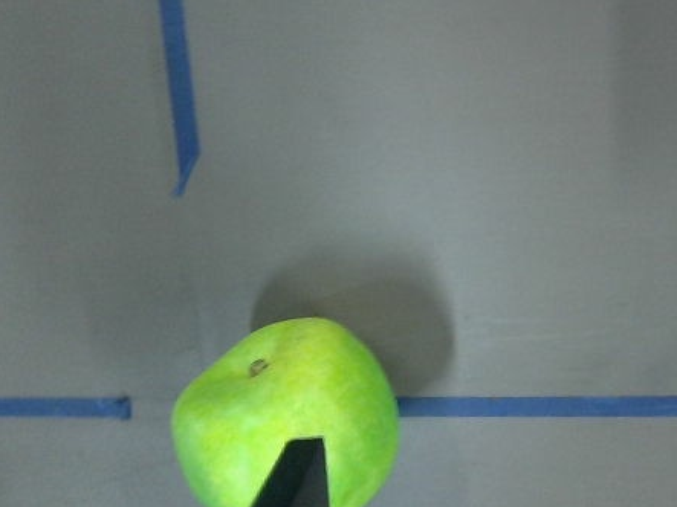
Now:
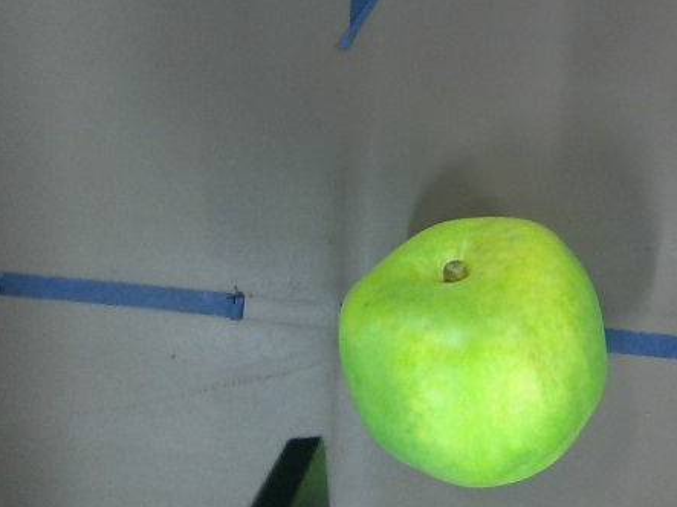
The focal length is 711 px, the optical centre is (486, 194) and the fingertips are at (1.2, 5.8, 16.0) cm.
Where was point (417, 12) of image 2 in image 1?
[231, 163]
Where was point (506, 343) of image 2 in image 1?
[277, 425]
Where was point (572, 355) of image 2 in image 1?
[339, 427]
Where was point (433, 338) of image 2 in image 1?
[223, 425]
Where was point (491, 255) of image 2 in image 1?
[280, 354]
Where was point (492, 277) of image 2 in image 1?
[274, 372]
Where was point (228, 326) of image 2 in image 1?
[120, 425]
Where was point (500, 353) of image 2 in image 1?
[273, 432]
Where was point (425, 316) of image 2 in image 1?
[220, 408]
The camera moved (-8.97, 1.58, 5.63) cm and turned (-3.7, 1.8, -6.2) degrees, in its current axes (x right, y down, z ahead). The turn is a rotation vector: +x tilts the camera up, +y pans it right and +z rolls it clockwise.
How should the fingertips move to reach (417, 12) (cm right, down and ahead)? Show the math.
Same point in image 1: (231, 163)
Lens distortion: small
Corrected for the turn = (231, 163) rotated by (3.7, -1.8, 6.2) degrees = (211, 87)
Parallax in x = 211 - 417 = -206 px
Pixels from centre = 211 - 486 = -275 px
Depth = (focal length * move right - pixels from centre * move ahead) / parallax = (711 * (-8.97) - (-275) * 5.63) / (-206) = (-6377.67 - (-1548.25)) / (-206) = -4829.42 / (-206) = 23.4 cm
Right of the camera = (x - centre x) * depth / focal length = (417 - 486) * 23.4 / 711 = -2.3 cm
Down from the camera = (y - centre y) * depth / focal length = (12 - 194) * 23.4 / 711 = -6.0 cm
From the fingertips = (right, down, depth) - fingertips = (-2.3, -6.0, 23.4) - (1.2, 5.8, 16.0) = (-3.5, -11.8, 7.4) cm
Is that point where the fingertips would close? no
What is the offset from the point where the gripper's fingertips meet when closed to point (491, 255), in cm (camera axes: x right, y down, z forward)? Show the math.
Same point in image 1: (280, 354)
Lens distortion: small
Corrected for the turn = (280, 354) rotated by (3.7, -1.8, 6.2) degrees = (244, 284)
Parallax in x = 244 - 491 = -247 px
Pixels from centre = 244 - 486 = -242 px
Depth = (focal length * move right - pixels from centre * move ahead) / parallax = (711 * (-8.97) - (-242) * 5.63) / (-247) = (-6377.67 - (-1362.46)) / (-247) = -5015.21 / (-247) = 20.3 cm
Right of the camera = (x - centre x) * depth / focal length = (491 - 486) * 20.3 / 711 = 0.1 cm
Down from the camera = (y - centre y) * depth / focal length = (255 - 194) * 20.3 / 711 = 1.7 cm
From the fingertips = (right, down, depth) - fingertips = (0.1, 1.7, 20.3) - (1.2, 5.8, 16.0) = (-1.1, -4.1, 4.3) cm
Is that point where the fingertips would close? no
